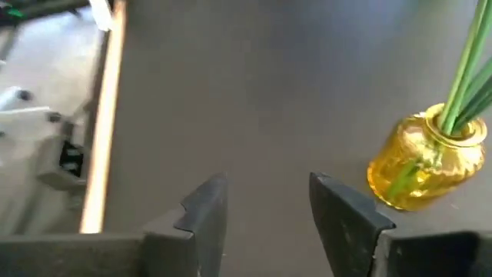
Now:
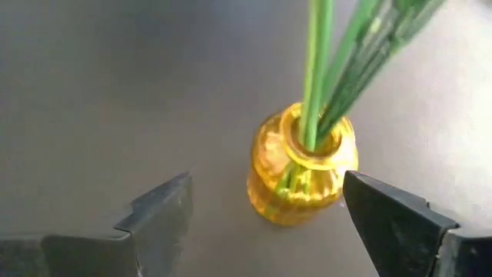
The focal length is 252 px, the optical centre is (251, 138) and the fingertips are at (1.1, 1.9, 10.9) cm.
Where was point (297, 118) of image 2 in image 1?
[437, 114]
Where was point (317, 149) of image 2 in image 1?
[453, 135]
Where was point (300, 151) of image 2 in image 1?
[440, 134]
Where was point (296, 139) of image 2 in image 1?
[436, 127]
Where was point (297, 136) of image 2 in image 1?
[436, 125]
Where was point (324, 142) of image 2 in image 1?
[458, 132]
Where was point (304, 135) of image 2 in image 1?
[442, 125]
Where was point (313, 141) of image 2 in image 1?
[450, 130]
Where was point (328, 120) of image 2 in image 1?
[465, 117]
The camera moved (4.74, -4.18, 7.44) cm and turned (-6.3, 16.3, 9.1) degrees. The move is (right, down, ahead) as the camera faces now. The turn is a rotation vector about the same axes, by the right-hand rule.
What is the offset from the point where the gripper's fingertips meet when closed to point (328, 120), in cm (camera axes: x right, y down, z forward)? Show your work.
Match in image 1: (465, 117)
Lens distortion: small
Corrected for the turn = (465, 117) rotated by (6.3, -16.3, -9.1) degrees = (360, 71)
Disparity in y = 71 − 120 = -49 px
Pixels from centre = 71 − 138 = -67 px
Depth = (focal length × move down − pixels from centre × move ahead) ÷ disparity = (252 × (-4.18) − (-67) × 7.44) ÷ (-49) = (-1053.36 − (-498.48)) ÷ (-49) = -554.88 ÷ (-49) = 11.3 cm
Right of the camera = (x − centre x) × depth ÷ focal length = (328 − 251) × 11.3 ÷ 252 = 3.5 cm
Down from the camera = (y − centre y) × depth ÷ focal length = (120 − 138) × 11.3 ÷ 252 = -0.8 cm
From the fingertips = (right, down, depth) − fingertips = (3.5, -0.8, 11.3) − (1.1, 1.9, 10.9) = (2.4, -2.7, 0.4) cm
Would closing now pinch that exact spot? no
